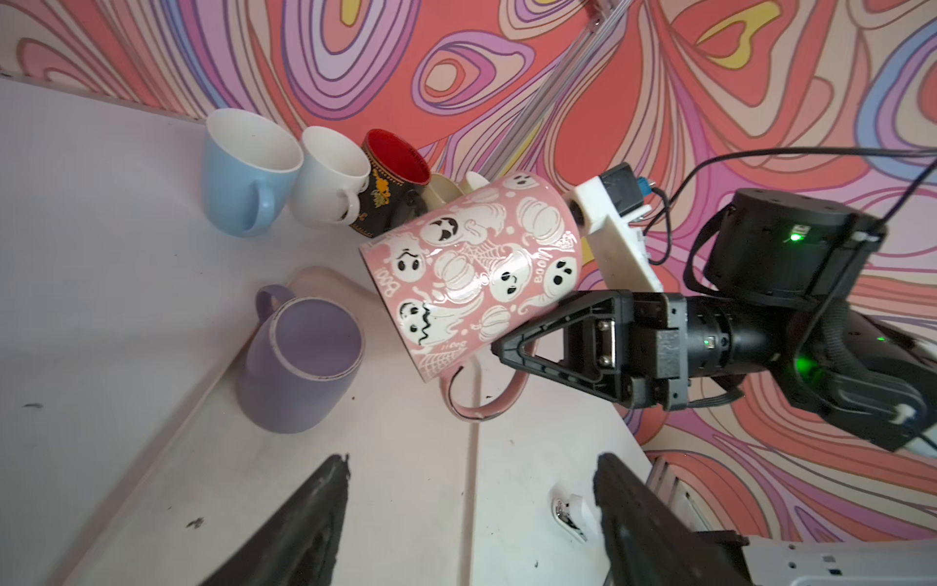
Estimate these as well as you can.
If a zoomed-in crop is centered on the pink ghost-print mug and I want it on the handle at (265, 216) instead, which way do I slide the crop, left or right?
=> Left.
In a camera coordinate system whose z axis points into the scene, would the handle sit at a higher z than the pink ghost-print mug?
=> Yes.
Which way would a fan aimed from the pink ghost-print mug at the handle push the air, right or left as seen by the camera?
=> Left.
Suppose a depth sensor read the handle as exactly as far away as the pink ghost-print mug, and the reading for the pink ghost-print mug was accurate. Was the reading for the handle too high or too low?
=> Too low.
